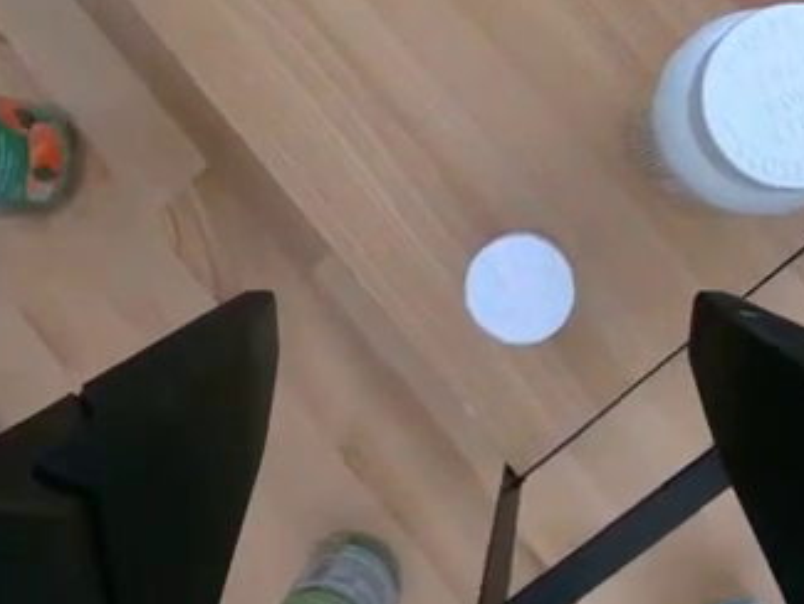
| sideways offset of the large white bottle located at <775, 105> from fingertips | 86 mm right |
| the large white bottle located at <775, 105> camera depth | 217 mm |
